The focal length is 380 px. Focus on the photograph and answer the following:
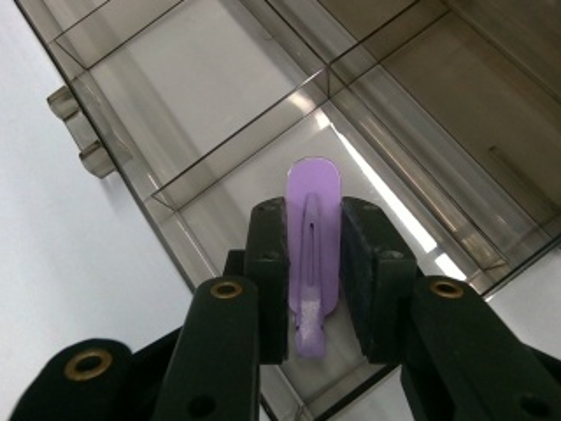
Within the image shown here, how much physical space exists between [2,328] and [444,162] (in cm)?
15.2

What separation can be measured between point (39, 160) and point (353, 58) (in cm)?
11.9

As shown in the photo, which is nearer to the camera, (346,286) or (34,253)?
(346,286)

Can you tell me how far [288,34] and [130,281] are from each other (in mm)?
102

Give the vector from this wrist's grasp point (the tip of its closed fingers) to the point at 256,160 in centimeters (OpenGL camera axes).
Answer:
(-1.8, 2.3, -1.5)

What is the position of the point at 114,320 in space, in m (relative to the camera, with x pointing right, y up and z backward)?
(-0.052, -0.035, -0.121)

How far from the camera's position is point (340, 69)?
0.417ft

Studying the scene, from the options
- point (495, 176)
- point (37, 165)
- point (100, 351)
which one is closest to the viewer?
point (100, 351)

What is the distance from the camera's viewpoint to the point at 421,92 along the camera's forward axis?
0.409 ft

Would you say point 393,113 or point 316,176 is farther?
point 393,113

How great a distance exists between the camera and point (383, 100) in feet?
0.413

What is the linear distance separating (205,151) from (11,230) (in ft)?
0.244

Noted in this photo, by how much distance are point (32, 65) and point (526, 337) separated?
19.8 cm

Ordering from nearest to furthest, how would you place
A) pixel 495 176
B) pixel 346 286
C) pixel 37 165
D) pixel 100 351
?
pixel 100 351
pixel 346 286
pixel 495 176
pixel 37 165

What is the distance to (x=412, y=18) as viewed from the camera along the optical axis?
12.6 cm

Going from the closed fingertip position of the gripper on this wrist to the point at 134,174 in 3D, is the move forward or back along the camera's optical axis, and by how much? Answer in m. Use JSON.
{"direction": "forward", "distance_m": 0.019}

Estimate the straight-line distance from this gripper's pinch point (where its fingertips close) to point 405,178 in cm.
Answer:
3.5

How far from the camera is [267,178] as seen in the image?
125 mm

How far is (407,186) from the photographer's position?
0.118m

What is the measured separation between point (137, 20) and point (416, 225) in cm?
13.1

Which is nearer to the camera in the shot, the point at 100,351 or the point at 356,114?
the point at 100,351

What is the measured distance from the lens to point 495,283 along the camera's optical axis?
10.7cm

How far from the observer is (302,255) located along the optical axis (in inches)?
3.65

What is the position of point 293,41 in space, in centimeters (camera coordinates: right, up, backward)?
(0.5, 6.1, -13.7)

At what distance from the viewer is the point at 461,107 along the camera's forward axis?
0.122 metres

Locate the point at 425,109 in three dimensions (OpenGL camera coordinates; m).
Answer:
(0.047, 0.033, -0.123)

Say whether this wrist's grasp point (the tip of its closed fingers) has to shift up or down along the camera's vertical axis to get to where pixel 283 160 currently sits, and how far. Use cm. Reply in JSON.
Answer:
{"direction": "up", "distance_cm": 2.3}
